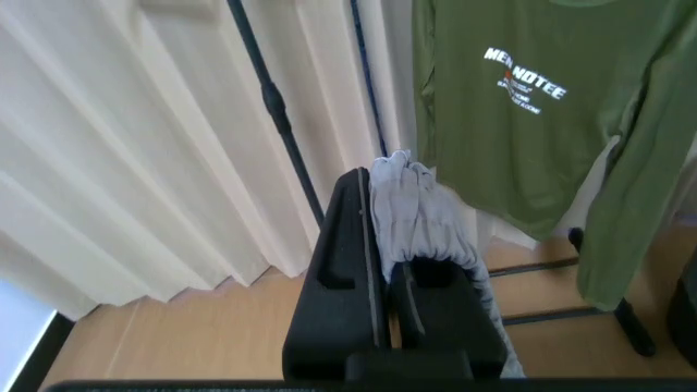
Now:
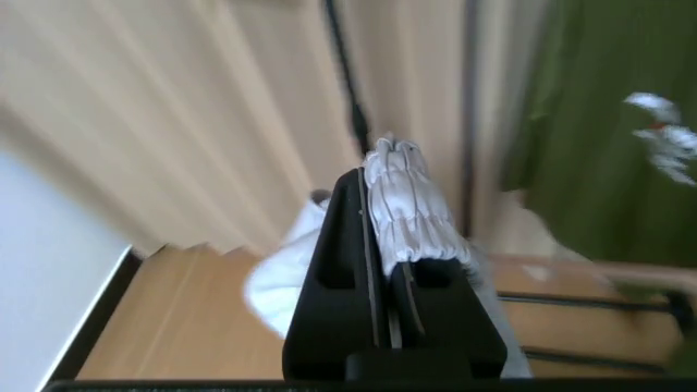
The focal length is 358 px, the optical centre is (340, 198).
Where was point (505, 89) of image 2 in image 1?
[397, 73]
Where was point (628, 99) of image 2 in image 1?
[487, 55]
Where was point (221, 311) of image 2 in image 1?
[172, 360]
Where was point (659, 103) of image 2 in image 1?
[503, 53]
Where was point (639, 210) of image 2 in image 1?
[519, 149]
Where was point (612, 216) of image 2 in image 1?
[503, 162]
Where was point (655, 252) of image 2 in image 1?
[540, 183]
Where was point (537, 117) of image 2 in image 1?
[428, 93]
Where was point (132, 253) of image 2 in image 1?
[61, 315]
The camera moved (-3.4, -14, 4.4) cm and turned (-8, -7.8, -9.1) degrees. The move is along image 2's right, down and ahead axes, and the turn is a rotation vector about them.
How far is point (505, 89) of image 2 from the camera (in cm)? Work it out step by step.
Same point in image 1: (397, 73)
Lens distortion: small
With the camera's turn undone = (397, 73) rotated by (8, 7.8, 9.1) degrees = (479, 24)
Parallax in y = 24 - 89 = -65 px
Pixels from centre = 24 - 198 = -174 px
Depth = (focal length * move down - pixels from centre * move ahead) / parallax = (358 * (-14) - (-174) * 4.4) / (-65) = (-5012 - (-765.6)) / (-65) = -4246.4 / (-65) = 65.3 cm
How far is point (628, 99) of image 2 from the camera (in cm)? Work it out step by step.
Same point in image 1: (487, 55)
Lens distortion: too large to triangulate
Depth by eye ≈ 49.5 cm
